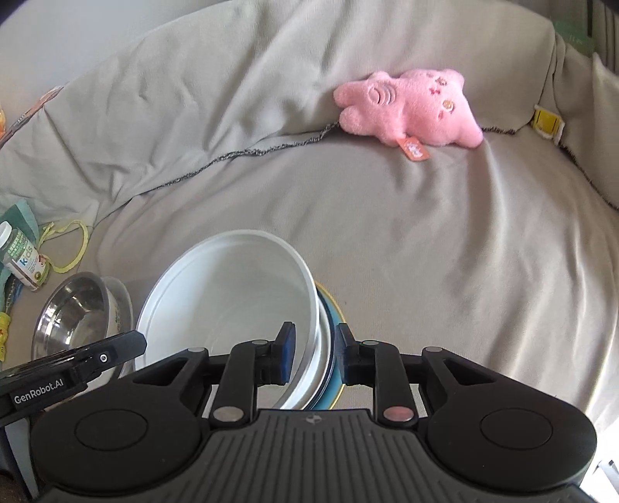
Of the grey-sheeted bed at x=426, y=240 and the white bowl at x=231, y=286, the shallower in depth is the white bowl.
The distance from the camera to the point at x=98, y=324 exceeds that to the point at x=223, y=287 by 130 millimeters.
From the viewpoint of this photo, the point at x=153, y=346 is 152 millimeters away.
